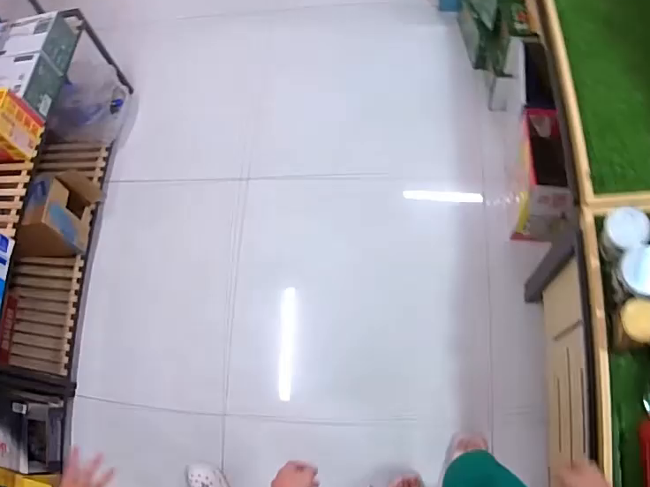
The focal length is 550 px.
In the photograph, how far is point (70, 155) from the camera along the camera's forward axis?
2.017 meters

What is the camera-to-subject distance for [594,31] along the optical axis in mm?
1127

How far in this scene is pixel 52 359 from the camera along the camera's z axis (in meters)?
1.647

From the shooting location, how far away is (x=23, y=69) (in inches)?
57.38

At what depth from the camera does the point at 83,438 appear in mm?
1654

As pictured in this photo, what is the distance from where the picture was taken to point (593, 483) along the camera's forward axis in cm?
63.6
